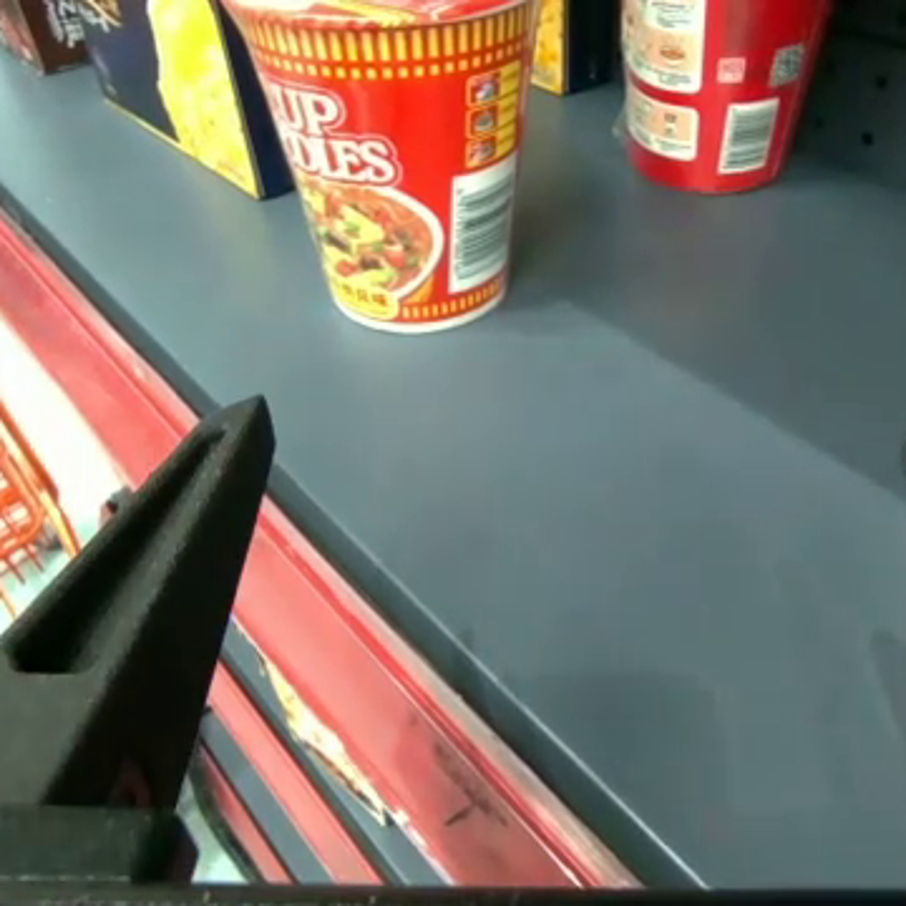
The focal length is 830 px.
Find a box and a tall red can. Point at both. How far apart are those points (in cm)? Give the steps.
Box: pixel (172, 61), depth ≈ 36.3 cm
Tall red can: pixel (721, 54), depth ≈ 33.3 cm
Offset across the image ≈ 23.7 cm
Depth offset = 36.3 − 33.3 = 3.0 cm
Distance = √(offset across the image² + depth offset²) = √(23.7² + 3.0²) = 23.9 cm
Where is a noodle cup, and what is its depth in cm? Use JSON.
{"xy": [391, 74], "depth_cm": 22.2}
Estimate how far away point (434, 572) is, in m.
0.221
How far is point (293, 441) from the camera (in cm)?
25.8
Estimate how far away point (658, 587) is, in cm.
21.4
